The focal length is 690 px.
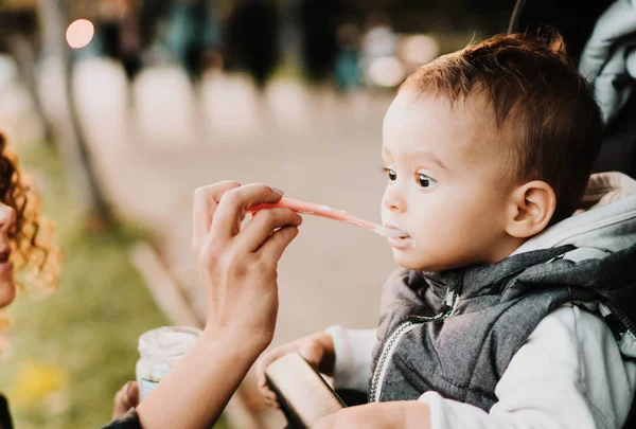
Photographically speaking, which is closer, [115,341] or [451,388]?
[451,388]

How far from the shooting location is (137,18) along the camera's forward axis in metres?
13.3

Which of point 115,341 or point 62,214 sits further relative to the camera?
point 62,214

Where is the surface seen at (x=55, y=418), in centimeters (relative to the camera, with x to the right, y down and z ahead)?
(-125, 98, 328)

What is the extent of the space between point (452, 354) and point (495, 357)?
0.28ft

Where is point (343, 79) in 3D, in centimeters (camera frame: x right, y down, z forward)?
(45, -236, 1201)

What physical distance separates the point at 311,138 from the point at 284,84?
5080 millimetres

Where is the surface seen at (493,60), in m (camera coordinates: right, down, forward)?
(0.35, -0.31, 1.39)

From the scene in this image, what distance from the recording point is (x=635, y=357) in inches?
49.9

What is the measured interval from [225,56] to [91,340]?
920 centimetres

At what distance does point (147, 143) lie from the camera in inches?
341

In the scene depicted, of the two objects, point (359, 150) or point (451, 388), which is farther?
point (359, 150)

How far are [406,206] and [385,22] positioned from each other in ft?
48.8

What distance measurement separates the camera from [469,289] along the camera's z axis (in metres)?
1.39

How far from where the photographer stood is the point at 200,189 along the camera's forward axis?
4.24ft

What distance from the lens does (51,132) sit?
9.19 m

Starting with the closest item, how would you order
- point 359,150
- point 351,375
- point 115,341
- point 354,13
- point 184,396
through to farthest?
point 184,396, point 351,375, point 115,341, point 359,150, point 354,13

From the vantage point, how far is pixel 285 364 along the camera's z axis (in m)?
1.46

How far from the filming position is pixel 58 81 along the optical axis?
5.41 metres

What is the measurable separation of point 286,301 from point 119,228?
2.06 m

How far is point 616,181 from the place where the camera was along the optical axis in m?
1.55

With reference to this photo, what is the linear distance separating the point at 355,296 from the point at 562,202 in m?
3.06

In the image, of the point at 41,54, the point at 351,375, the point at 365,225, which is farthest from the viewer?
the point at 41,54
